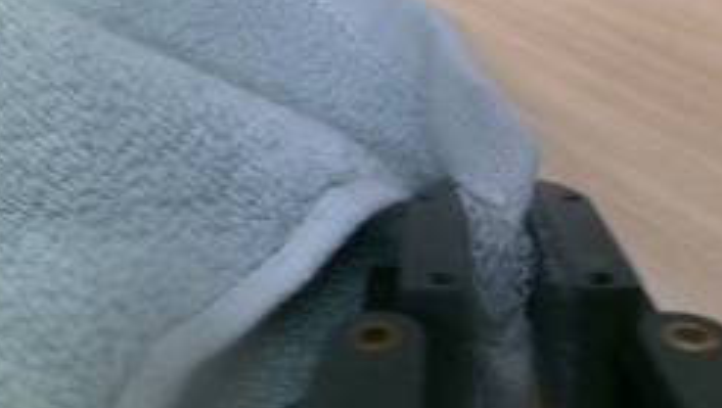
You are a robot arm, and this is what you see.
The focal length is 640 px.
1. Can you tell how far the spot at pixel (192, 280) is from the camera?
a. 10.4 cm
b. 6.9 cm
a. 10.4 cm
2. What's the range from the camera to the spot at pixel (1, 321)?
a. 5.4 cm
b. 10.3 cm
b. 10.3 cm
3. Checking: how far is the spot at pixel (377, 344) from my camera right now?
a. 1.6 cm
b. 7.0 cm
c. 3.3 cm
b. 7.0 cm
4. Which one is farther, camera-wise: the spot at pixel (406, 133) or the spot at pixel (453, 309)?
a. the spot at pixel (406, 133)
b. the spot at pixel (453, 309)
a. the spot at pixel (406, 133)
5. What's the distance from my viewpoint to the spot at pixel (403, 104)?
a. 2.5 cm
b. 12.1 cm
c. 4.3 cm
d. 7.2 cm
b. 12.1 cm
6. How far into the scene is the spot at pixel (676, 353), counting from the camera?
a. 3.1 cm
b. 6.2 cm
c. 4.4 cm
b. 6.2 cm
